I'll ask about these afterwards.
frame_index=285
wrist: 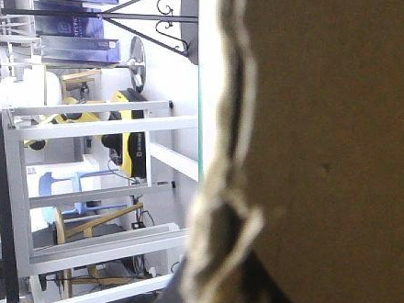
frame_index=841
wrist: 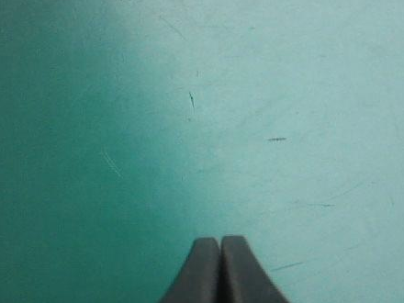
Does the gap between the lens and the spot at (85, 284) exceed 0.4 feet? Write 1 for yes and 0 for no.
1

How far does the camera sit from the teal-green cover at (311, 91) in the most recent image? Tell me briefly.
Depth: 0.8 feet.

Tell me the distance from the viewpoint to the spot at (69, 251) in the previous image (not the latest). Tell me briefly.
Looks like 6.6 feet.

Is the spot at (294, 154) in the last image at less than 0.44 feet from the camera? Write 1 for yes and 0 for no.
0

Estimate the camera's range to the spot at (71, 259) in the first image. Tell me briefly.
Estimated at 6.4 feet.

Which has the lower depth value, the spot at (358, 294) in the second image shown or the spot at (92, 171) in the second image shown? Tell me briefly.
The spot at (358, 294) in the second image shown, it seems.

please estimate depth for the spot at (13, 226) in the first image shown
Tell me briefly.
About 5.4 feet from the camera.

